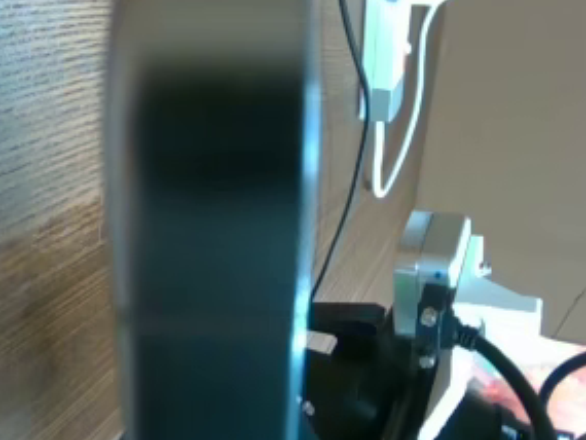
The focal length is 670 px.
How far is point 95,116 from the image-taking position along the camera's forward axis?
7.93 inches

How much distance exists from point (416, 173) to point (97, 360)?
69.4 cm

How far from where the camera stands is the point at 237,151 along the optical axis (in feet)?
0.149

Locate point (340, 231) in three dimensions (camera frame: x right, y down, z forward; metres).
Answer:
(0.036, 0.009, 0.546)

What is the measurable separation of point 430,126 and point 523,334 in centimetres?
64.5

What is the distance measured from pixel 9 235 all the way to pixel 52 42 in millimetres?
54

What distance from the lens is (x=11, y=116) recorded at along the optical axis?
0.547 ft

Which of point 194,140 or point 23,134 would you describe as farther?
point 23,134

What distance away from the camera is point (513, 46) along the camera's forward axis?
81.9 centimetres

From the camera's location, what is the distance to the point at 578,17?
785 millimetres

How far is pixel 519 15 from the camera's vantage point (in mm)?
805

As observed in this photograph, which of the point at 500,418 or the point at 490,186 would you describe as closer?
the point at 500,418

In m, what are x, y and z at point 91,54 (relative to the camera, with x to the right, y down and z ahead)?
(-0.061, -0.050, 0.194)

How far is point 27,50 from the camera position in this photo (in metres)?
0.168

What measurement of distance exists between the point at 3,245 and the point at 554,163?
0.793 m

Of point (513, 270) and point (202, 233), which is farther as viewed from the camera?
point (513, 270)

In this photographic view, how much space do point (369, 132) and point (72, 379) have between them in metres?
0.394

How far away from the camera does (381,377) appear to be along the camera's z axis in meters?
0.275

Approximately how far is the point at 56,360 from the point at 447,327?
0.444ft

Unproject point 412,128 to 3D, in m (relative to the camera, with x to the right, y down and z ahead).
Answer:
(0.126, -0.099, 0.730)

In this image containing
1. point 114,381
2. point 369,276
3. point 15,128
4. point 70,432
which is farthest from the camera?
point 369,276

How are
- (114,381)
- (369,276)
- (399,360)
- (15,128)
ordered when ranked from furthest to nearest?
1. (369,276)
2. (399,360)
3. (114,381)
4. (15,128)

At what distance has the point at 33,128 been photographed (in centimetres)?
17.6
